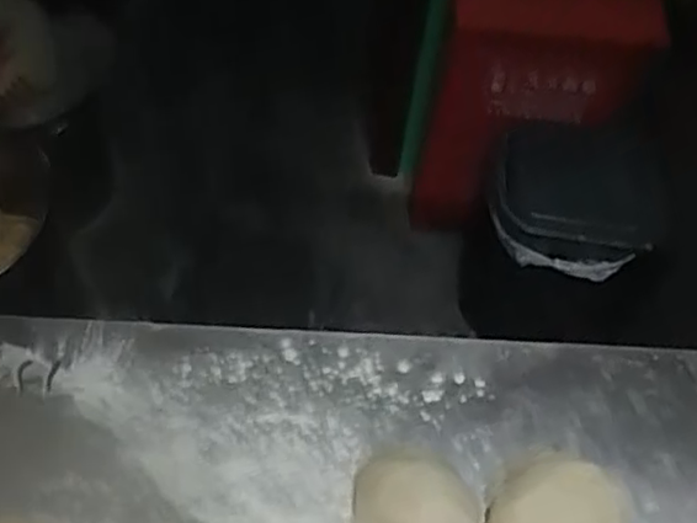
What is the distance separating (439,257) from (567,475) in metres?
1.25

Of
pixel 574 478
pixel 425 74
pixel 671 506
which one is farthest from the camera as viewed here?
pixel 425 74

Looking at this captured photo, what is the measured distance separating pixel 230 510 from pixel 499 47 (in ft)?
3.79

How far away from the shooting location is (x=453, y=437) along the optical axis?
604 mm

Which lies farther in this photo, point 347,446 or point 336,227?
point 336,227

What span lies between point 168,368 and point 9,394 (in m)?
0.13

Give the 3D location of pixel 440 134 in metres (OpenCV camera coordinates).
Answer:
(0.193, -0.272, 1.672)

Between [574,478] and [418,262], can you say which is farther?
[418,262]

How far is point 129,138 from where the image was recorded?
1.60 meters

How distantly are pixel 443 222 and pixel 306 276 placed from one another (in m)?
0.34

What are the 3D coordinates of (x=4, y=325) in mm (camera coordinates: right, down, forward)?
(-295, 55, 633)

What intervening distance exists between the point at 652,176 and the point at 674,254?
12.9cm

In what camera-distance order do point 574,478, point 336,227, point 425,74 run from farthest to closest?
point 336,227
point 425,74
point 574,478

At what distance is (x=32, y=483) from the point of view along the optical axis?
0.55 m

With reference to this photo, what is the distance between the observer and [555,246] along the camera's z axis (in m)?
1.37

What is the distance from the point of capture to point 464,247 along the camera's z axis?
1746 mm

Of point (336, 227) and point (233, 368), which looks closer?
point (233, 368)

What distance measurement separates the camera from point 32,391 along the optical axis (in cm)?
59.2

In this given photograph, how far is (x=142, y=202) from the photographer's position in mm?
1701

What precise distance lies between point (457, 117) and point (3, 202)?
0.95 meters

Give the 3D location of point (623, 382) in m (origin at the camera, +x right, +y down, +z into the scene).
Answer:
(0.217, 0.096, 0.649)

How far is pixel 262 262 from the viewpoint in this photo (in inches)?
72.12

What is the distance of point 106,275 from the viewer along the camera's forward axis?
1.68 meters
